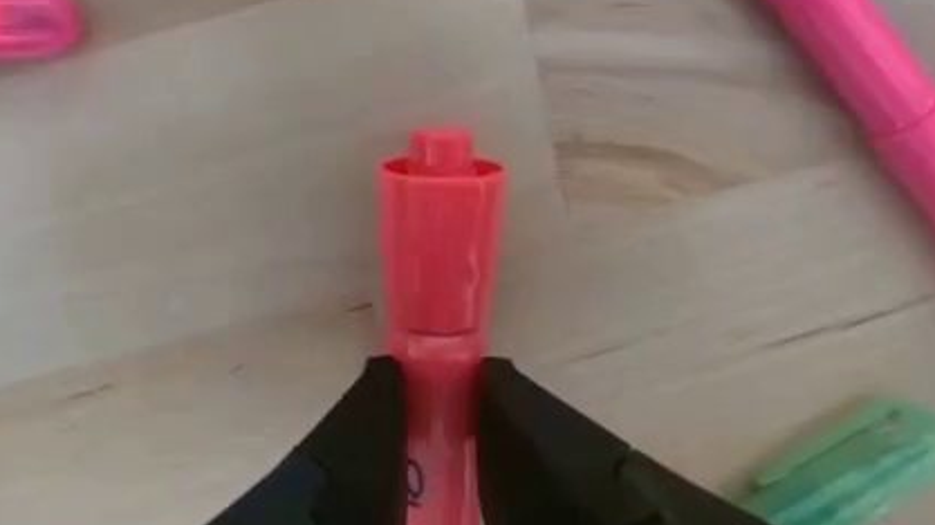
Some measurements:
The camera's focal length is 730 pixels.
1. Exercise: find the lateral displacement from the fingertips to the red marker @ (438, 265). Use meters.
left by 0.002
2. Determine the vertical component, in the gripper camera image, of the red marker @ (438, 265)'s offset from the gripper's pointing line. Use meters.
up by 0.023
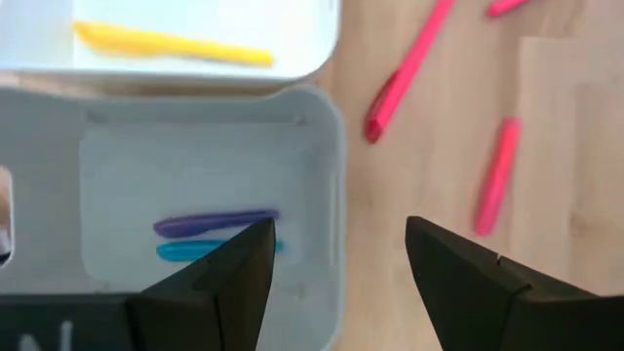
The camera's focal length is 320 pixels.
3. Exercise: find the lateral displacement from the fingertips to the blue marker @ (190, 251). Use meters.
left by 0.100
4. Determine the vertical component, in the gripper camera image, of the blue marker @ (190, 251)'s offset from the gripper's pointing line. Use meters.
down by 0.072
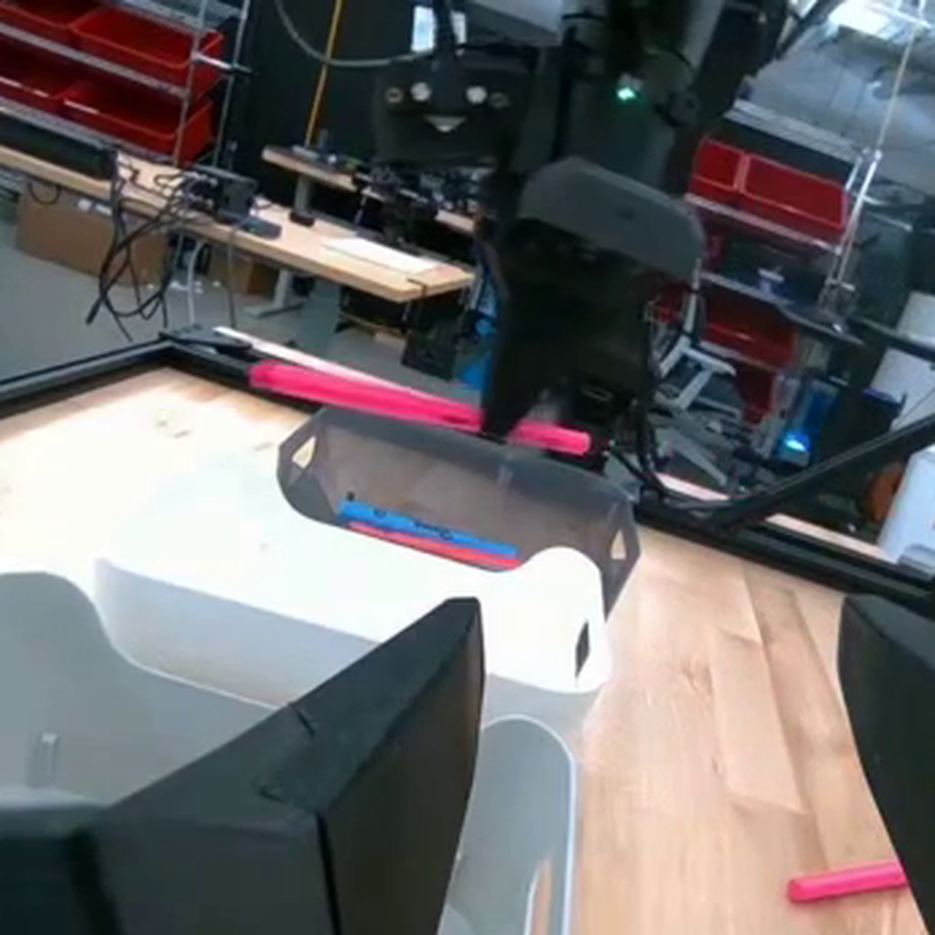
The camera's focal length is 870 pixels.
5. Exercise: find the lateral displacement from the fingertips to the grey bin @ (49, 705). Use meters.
left by 0.182
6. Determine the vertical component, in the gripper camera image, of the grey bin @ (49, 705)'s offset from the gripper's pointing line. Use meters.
down by 0.102
